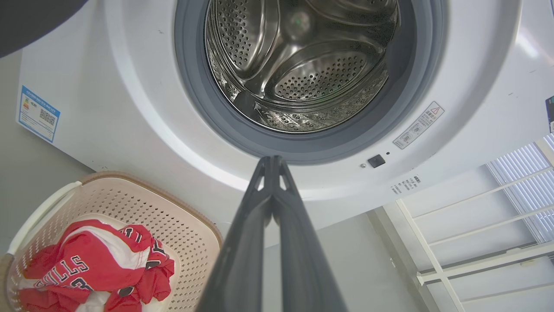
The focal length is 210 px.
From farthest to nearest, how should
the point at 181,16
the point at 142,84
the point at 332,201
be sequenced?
the point at 332,201 → the point at 142,84 → the point at 181,16

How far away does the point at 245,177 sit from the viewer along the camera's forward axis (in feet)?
1.411

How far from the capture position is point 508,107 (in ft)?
0.875

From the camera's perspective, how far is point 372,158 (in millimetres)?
370

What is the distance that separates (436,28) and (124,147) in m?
0.514

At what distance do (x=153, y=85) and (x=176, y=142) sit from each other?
0.104 m

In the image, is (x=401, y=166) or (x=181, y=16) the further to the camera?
(x=401, y=166)

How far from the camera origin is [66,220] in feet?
1.174

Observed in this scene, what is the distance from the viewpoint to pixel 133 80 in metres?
0.318

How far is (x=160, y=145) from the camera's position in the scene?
0.377 metres

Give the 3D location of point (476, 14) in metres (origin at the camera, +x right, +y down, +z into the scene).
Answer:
(0.224, -0.152, 0.224)

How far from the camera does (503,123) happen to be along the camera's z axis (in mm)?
281

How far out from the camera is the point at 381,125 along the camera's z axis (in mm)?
325

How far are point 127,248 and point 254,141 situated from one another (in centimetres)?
28.4

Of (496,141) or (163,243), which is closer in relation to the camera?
(496,141)

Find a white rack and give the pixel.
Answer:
(476, 216)

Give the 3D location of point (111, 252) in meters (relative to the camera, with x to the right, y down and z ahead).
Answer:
(-0.262, 0.162, 0.330)

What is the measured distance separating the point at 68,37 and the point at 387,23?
684mm
